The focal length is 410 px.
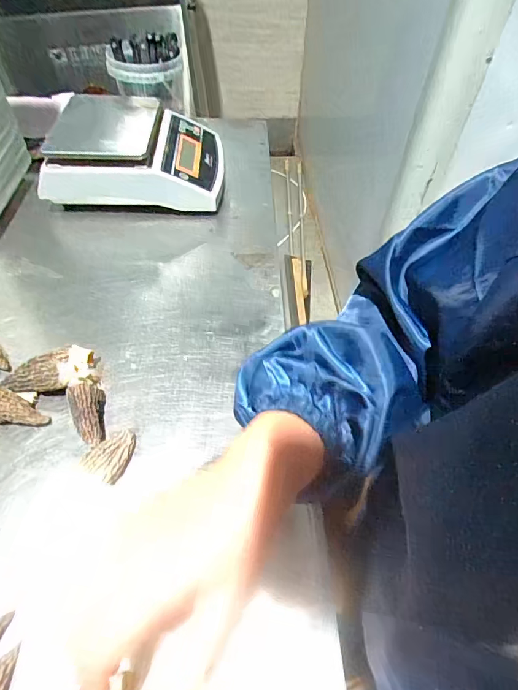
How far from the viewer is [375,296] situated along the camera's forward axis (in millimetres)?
329

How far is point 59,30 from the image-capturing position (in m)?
1.108

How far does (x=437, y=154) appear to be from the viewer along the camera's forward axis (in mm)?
798

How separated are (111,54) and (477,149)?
2.192 ft

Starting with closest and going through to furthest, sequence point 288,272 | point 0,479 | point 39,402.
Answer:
point 0,479 → point 39,402 → point 288,272

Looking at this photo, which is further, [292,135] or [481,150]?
[292,135]

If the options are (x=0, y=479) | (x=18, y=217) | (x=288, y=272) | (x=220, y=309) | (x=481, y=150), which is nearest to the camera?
(x=0, y=479)

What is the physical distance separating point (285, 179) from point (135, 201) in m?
1.373

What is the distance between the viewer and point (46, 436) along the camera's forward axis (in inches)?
15.21

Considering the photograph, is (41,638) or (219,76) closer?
(41,638)

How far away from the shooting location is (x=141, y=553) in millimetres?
223

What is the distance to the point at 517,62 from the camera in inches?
26.93

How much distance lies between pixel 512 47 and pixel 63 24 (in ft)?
3.575

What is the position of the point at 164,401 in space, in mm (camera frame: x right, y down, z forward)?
(-95, 57, 418)

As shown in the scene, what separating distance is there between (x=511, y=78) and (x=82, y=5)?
1.032 m

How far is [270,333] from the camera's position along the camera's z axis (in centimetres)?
47.2

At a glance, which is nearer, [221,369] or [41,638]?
[41,638]

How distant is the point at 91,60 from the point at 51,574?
4.430 ft

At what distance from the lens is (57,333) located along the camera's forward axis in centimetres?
46.5

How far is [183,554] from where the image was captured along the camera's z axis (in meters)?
0.225

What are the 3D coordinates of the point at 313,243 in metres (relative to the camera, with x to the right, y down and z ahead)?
(0.214, -0.399, 1.622)

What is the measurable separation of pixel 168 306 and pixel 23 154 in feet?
1.306

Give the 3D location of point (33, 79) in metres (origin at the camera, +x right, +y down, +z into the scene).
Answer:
(-0.661, -0.778, 1.209)
